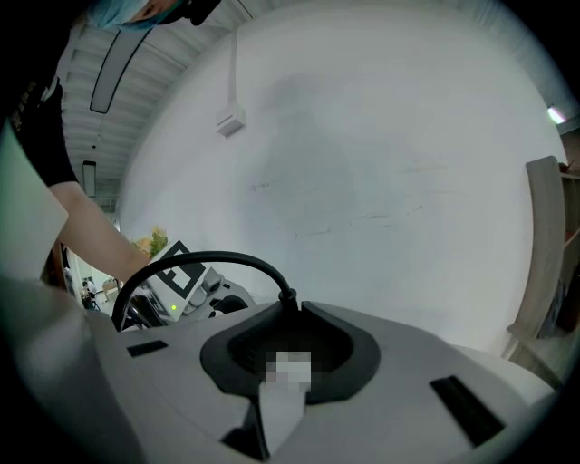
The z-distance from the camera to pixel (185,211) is 20.6 in.
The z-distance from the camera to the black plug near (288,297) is 4.1 in.
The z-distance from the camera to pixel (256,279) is 16.0 in.
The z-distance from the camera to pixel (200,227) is 19.1 in.
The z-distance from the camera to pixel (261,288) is 15.9 in.
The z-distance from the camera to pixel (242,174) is 15.6 in.
